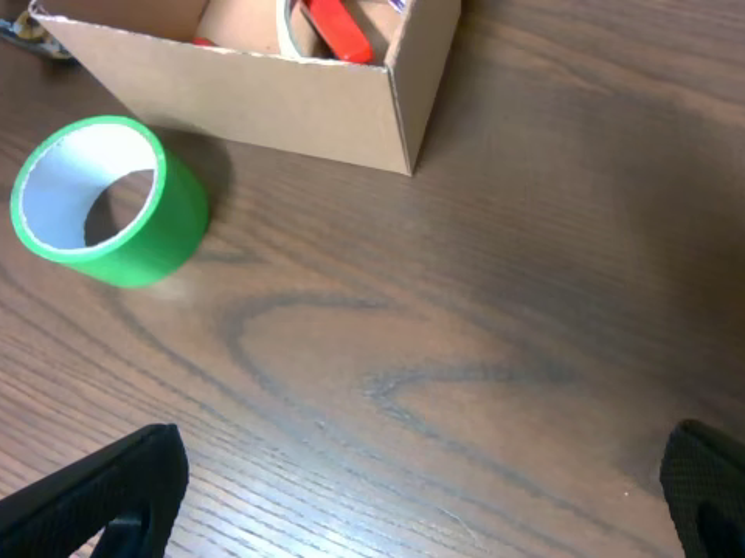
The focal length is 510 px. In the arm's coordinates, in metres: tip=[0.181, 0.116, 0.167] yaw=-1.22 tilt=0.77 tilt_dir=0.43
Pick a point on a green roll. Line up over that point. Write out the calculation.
Green roll: pixel (106, 148)
Going straight down, the gripper lands at: (447, 455)
Error right in the image ~ -0.204 m
Error up in the image ~ 0.173 m
Image right, in the arm's axes = (cos(yaw), sin(yaw)) = (cos(-1.22), sin(-1.22)) = (0.344, -0.939)
Image up, in the arm's axes = (-sin(yaw), cos(yaw)) = (0.939, 0.344)
Move = error right * image right + error up * image up = -0.204 * (0.344, -0.939) + 0.173 * (0.939, 0.344) = (0.092, 0.251) m
Goal = tip + move = (0.181, 0.116) + (0.092, 0.251) = (0.273, 0.367) m
Distance to move = sqrt(0.092**2 + 0.251**2) = 0.267 m
Already lined up (within 0.02 m)? 0.267 >= 0.02, so no
